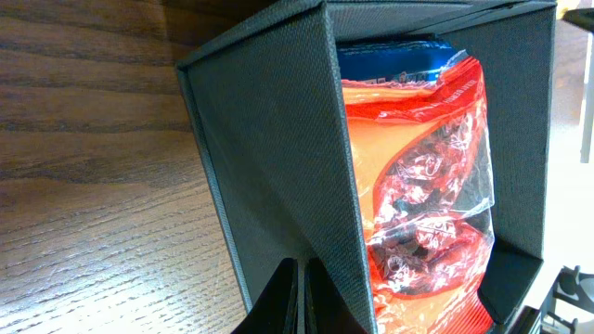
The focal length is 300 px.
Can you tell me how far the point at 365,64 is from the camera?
0.396ft

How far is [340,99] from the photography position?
0.07 metres

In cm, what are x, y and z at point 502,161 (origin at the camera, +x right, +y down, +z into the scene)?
(14.3, -0.4, 21.0)

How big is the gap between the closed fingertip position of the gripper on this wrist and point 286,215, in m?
0.02

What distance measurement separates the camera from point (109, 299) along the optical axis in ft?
0.37

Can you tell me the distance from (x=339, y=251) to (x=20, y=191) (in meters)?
0.10

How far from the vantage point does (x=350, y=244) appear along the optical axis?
79 mm

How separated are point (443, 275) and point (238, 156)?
0.319 ft

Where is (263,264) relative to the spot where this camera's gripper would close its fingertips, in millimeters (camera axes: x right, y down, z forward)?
(-14, 6, 28)

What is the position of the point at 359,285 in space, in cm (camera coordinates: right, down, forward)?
(1.7, 3.3, 8.3)

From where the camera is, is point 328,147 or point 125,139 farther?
point 125,139

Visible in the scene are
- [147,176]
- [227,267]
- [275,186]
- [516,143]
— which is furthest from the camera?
[516,143]

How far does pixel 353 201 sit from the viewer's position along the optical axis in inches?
2.92

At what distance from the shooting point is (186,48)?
0.400ft

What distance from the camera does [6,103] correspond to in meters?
0.09

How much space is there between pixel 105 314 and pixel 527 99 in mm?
248

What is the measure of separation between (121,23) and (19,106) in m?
0.04

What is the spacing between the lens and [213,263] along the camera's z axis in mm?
139

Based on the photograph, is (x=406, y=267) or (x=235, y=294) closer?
(x=406, y=267)

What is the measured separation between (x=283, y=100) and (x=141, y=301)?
0.10m

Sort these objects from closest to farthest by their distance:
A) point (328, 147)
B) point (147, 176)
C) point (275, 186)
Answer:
1. point (328, 147)
2. point (275, 186)
3. point (147, 176)

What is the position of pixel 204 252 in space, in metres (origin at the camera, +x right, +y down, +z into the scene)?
(-0.043, 0.039, 0.136)

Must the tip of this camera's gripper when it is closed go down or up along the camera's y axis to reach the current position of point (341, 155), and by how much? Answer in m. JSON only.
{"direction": "up", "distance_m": 0.037}

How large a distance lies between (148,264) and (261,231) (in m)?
0.05

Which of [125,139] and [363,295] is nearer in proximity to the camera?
[363,295]

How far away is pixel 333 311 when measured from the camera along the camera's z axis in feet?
0.20

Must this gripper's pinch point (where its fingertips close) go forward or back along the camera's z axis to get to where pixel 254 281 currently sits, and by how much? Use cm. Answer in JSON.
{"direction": "forward", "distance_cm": 4.1}
